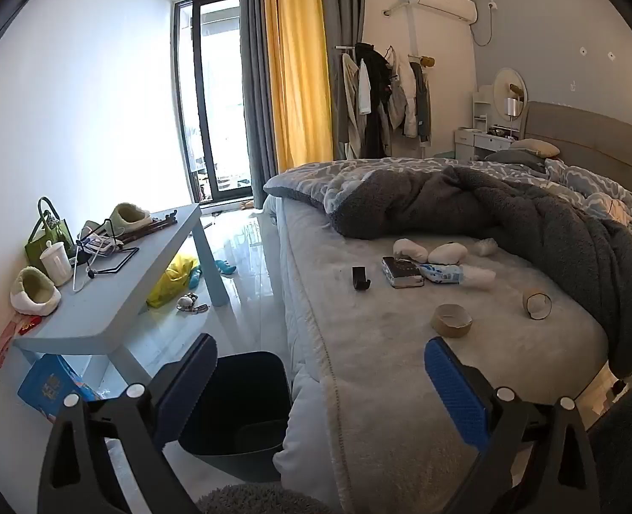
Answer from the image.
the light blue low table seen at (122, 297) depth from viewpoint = 40.4 centimetres
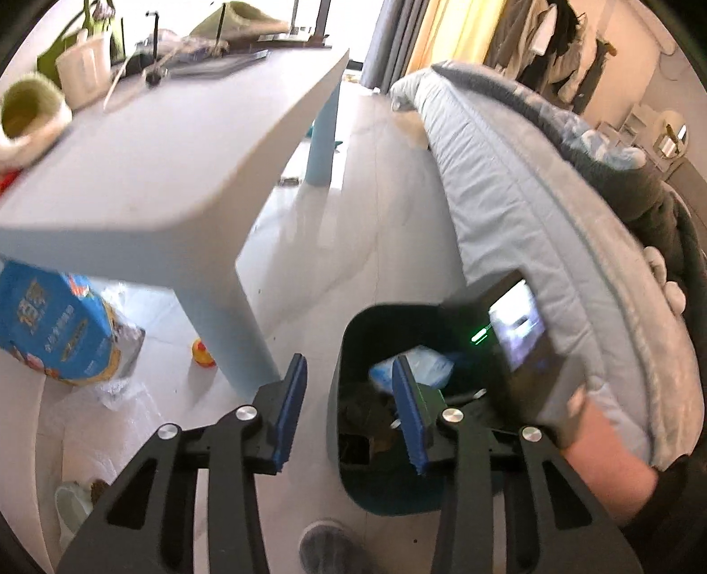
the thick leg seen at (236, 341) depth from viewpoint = 21.6 centimetres
